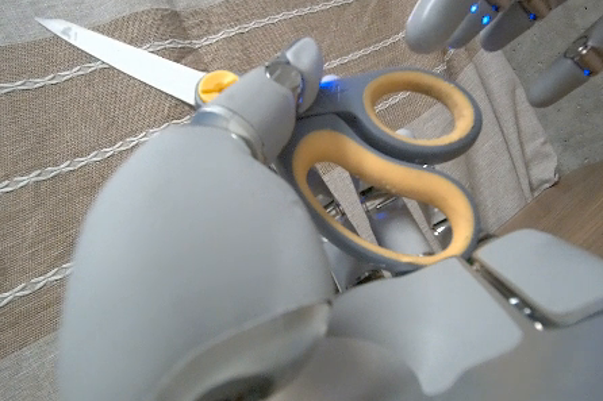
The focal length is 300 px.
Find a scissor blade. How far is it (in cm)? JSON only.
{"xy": [175, 78], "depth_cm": 12.8}
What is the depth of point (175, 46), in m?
0.449
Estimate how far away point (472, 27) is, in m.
0.140
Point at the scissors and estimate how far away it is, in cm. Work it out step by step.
Location: (342, 135)
Edges: (377, 70), (377, 266)
Size in the image = 266 - 70 = 196 px
Real size: about 7.3 cm
Depth = focal length * real size / size in the image = 300 * 7.3 / 196 = 11.2 cm
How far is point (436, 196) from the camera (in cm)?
10.5
